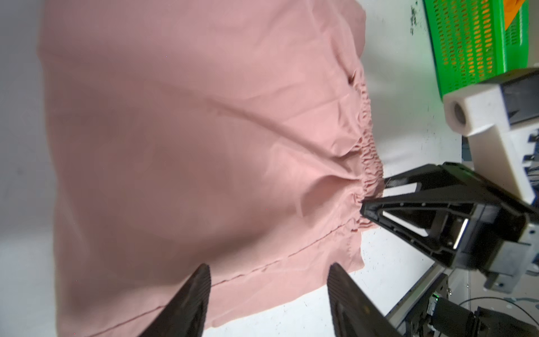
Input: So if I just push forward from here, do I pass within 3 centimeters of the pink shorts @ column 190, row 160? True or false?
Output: false
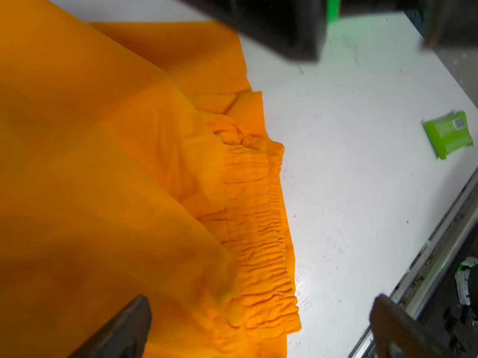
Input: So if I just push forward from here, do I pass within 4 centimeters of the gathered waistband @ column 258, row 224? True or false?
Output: true
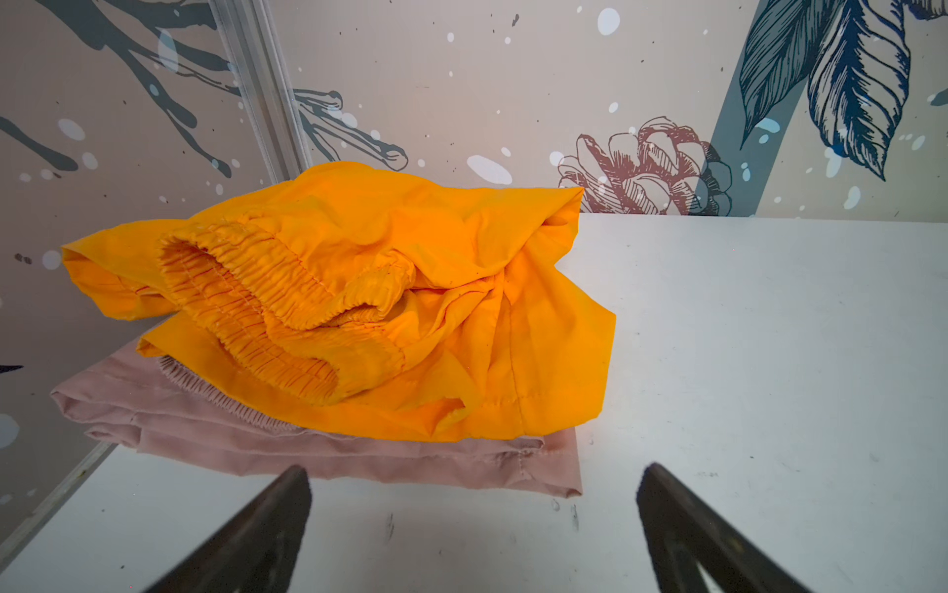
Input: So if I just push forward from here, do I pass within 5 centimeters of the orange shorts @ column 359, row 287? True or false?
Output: false
